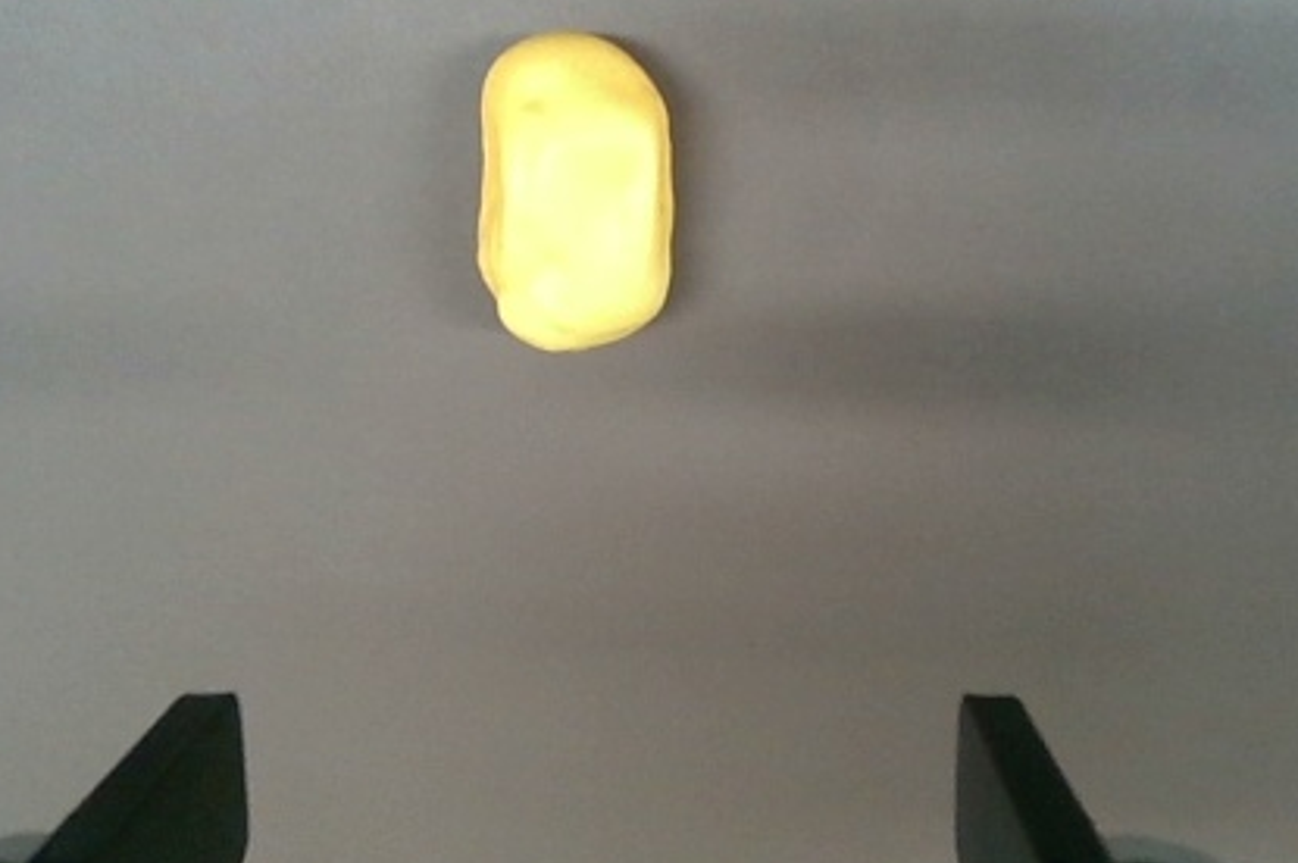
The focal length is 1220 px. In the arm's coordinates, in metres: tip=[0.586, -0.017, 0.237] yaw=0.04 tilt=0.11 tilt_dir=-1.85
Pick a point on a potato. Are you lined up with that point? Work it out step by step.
Potato: at (580, 195)
Spot straight below the gripper: (670, 378)
Offset right in the picture: about -0.019 m
Offset up in the picture: about 0.064 m
Picture right, in the arm's axes = (cos(yaw), sin(yaw)) = (cos(0.04), sin(0.04)) = (0.999, 0.040)
Picture up, in the arm's axes = (-sin(yaw), cos(yaw)) = (-0.040, 0.999)
Move = offset right * picture right + offset up * picture up = -0.019 * (0.999, 0.040) + 0.064 * (-0.040, 0.999) = (-0.022, 0.063) m
Target = tip + move = (0.586, -0.017) + (-0.022, 0.063) = (0.564, 0.046) m
Distance to move = sqrt((-0.022)^2 + 0.063^2) = 0.067 m
Lined up (within 0.02 m)? 0.067 >= 0.02, so no
